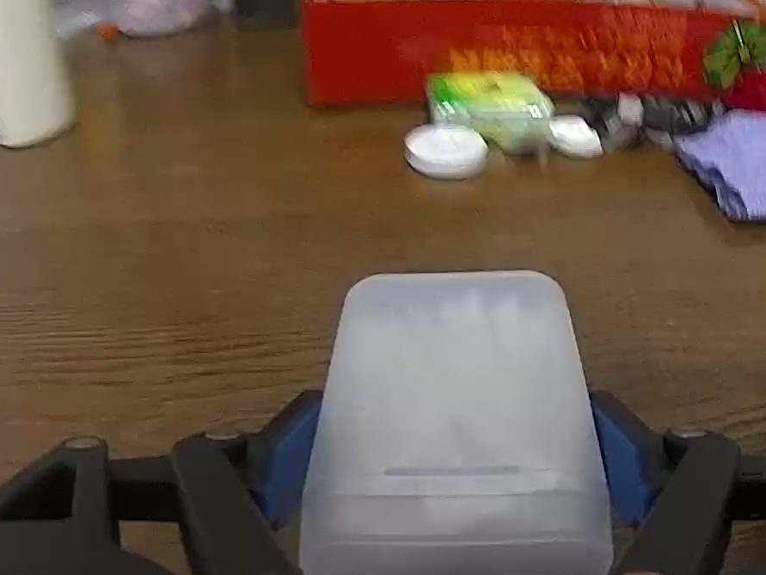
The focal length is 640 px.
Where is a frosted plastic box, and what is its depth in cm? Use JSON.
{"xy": [454, 463], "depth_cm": 11.5}
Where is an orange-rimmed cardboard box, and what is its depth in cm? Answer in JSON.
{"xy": [707, 40], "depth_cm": 38.8}
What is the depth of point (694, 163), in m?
0.33
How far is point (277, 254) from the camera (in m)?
0.26
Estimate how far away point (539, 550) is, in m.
0.10
